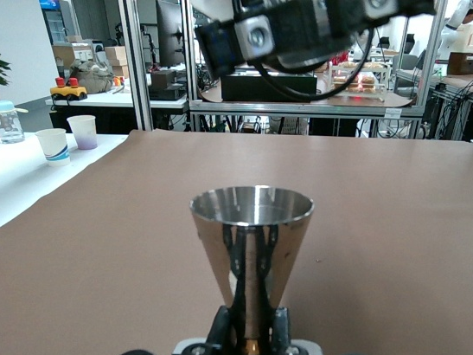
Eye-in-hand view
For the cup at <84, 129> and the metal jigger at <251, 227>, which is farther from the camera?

The cup.

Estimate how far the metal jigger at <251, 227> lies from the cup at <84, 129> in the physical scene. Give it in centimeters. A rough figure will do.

105 cm.

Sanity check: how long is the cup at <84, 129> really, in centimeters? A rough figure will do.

10 cm.

